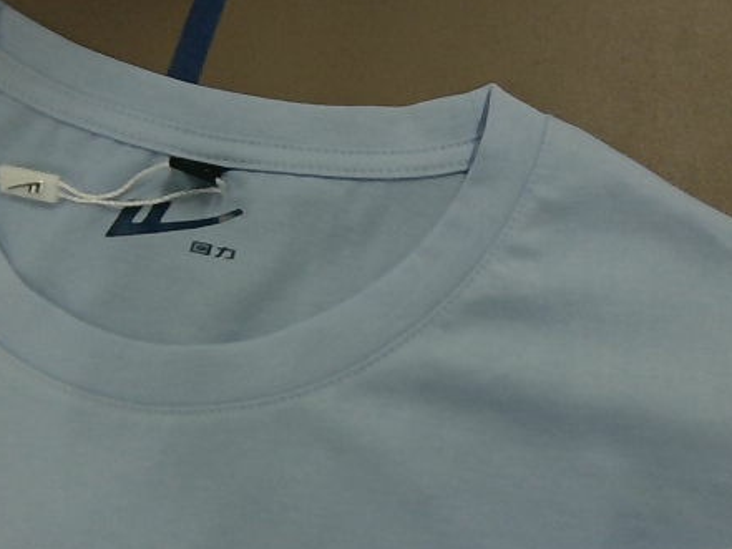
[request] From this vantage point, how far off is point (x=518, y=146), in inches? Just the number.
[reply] 8.9
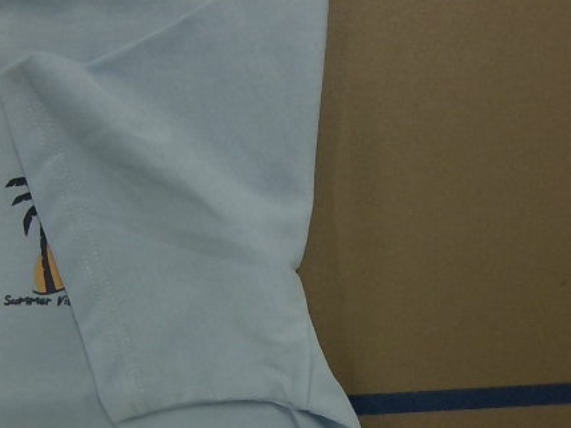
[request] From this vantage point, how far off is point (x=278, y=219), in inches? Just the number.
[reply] 11.4
